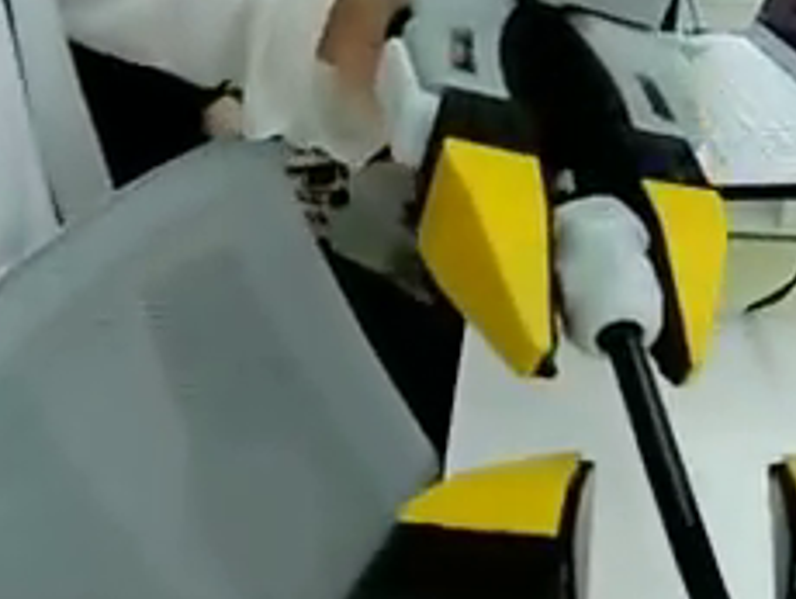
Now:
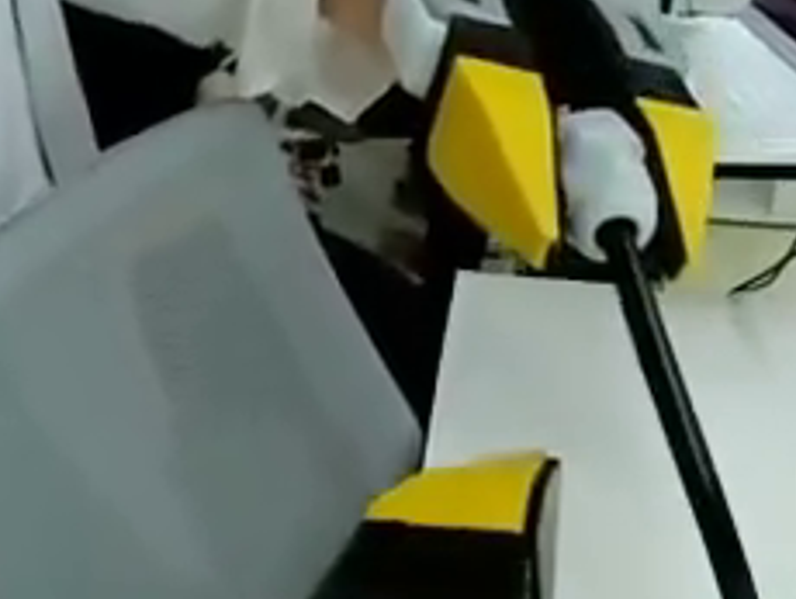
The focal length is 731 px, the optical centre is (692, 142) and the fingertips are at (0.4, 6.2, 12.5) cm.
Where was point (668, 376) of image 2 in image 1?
[662, 446]
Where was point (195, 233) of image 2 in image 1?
[208, 265]
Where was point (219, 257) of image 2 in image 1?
[232, 287]
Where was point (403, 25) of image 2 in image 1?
[395, 95]
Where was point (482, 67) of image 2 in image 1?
[473, 150]
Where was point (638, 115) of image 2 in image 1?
[643, 200]
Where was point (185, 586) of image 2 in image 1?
out of view
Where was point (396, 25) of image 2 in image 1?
[389, 94]
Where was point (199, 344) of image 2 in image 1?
[214, 375]
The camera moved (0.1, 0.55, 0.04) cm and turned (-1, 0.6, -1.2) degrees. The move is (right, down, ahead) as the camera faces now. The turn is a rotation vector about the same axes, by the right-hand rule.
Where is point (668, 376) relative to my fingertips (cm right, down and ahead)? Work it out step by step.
In image 1: (662, 446)
Lens distortion: too large to triangulate
Depth: about 12.8 cm
Right of the camera: about -0.4 cm
Down from the camera: about 4.3 cm
Offset = (right, down, depth) - fingertips = (-0.4, 4.3, 12.8) - (0.4, 6.2, 12.5) = (-0.8, -1.9, 0.3) cm
Is that point where the fingertips would close? no
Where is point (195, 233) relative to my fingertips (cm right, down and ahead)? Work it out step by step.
In image 1: (208, 265)
Lens distortion: too large to triangulate
Depth: about 26.5 cm
Right of the camera: about -21.8 cm
Down from the camera: about 4.0 cm
Offset = (right, down, depth) - fingertips = (-21.8, 4.0, 26.5) - (0.4, 6.2, 12.5) = (-22.2, -2.2, 14.0) cm
Is that point where the fingertips would close? no
